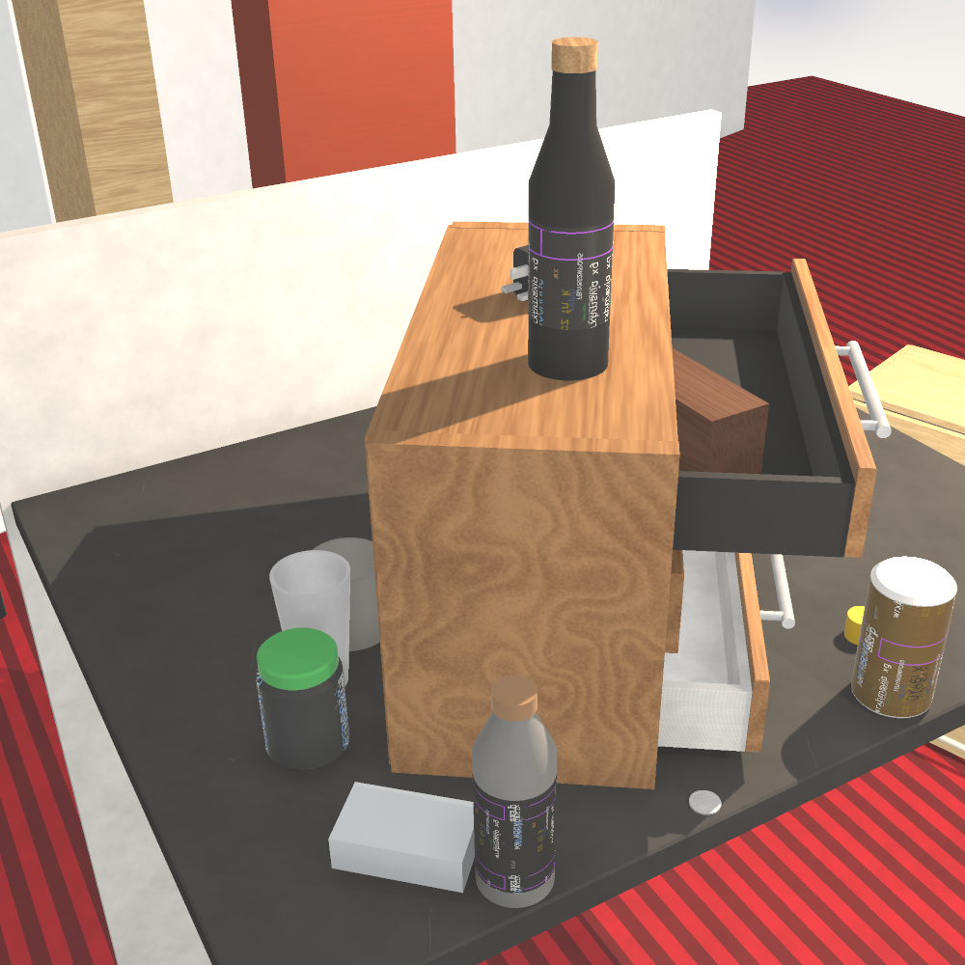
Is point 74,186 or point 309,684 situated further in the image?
point 74,186

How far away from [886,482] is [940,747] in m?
1.030

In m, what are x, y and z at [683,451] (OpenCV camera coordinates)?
(0.154, -0.024, 0.939)

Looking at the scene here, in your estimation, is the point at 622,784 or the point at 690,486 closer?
the point at 690,486

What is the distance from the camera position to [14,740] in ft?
7.374

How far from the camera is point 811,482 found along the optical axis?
0.826m

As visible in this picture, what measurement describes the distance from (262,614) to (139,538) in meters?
0.198

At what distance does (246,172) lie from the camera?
3720 mm

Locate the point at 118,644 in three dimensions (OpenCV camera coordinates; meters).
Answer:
(-0.331, 0.147, 1.112)

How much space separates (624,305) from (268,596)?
1.449 ft

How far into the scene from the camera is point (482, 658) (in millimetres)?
897

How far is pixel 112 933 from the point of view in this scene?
168.0 centimetres

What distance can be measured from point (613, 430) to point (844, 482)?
0.160 m

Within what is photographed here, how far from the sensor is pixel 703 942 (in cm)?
184.2

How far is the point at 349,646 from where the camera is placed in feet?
3.592

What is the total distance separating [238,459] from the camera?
1.402 m

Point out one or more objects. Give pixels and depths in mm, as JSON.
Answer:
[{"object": "can", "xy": [902, 636], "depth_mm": 964}, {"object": "cup", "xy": [317, 606], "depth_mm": 986}]
